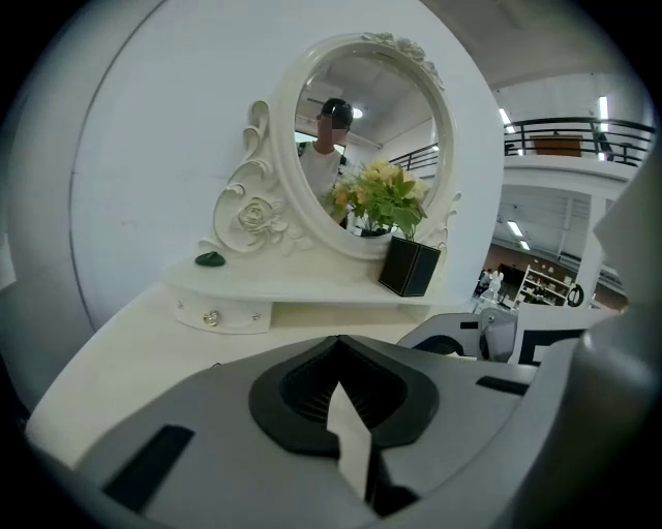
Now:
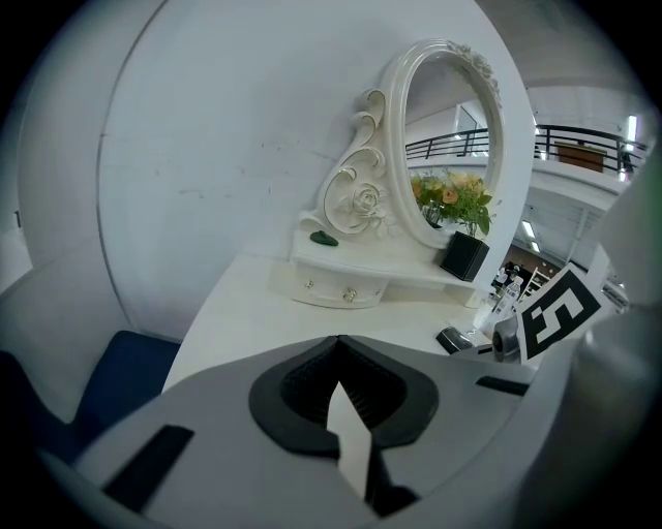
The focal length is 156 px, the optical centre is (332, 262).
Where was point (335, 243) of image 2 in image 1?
[221, 264]
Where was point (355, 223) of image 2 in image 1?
[251, 241]
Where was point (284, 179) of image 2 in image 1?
[190, 205]
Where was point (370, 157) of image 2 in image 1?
[257, 169]
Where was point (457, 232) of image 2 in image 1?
[393, 238]
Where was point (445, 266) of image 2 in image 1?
[382, 279]
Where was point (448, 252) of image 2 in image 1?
[385, 263]
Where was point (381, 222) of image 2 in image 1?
[283, 236]
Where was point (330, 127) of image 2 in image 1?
[227, 148]
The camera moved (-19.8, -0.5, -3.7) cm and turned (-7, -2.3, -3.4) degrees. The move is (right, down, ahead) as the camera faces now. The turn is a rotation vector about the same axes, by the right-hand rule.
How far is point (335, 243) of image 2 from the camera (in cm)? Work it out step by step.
Same point in image 1: (221, 264)
Lens distortion: too large to triangulate
Depth by eye ≈ 28.6 cm
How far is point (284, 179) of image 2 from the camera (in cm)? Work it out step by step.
Same point in image 1: (190, 205)
Lens distortion: too large to triangulate
Depth by eye ≈ 29.7 cm
